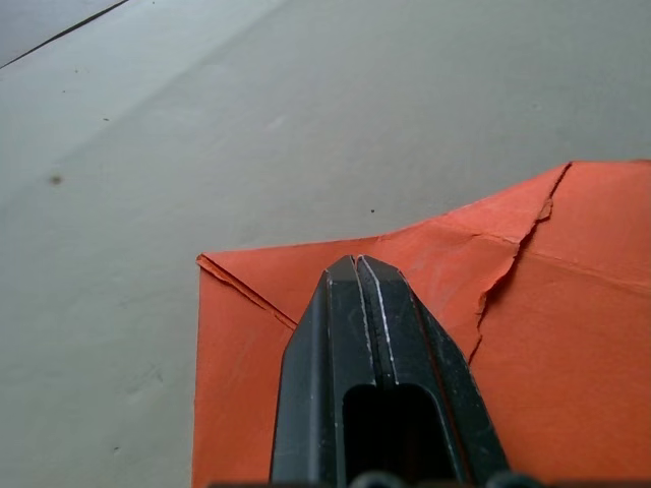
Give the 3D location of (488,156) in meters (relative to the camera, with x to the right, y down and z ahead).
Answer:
(0.055, -0.029, 0.135)

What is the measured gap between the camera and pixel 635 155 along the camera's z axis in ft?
0.444

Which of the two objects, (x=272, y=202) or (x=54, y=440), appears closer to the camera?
(x=54, y=440)

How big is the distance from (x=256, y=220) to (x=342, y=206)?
1.02 inches

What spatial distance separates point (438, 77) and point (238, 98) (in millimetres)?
79

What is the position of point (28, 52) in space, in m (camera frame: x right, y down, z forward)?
(-0.115, -0.073, 0.154)

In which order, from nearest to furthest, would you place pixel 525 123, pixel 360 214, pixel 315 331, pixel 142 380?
pixel 315 331
pixel 142 380
pixel 360 214
pixel 525 123

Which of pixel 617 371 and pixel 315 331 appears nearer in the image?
pixel 315 331

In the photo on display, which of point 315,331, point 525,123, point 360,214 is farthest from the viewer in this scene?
point 525,123

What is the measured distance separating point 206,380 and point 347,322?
4.4cm

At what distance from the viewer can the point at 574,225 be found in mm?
115

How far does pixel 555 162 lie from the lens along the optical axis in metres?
0.133

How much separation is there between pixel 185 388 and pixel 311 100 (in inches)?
4.21

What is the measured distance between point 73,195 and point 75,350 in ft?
0.161

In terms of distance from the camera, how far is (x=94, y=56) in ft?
0.508

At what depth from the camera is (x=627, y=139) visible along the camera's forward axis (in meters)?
0.140

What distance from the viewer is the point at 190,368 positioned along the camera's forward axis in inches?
3.68

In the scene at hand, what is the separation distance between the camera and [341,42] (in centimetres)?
17.0

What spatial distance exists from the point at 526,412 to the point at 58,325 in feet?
0.363

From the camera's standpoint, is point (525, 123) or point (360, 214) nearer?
point (360, 214)

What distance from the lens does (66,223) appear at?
0.373 ft

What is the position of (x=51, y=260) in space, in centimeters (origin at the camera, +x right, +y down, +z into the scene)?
(-7.4, 0.5, 10.7)

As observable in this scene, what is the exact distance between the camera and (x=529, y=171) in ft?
0.428
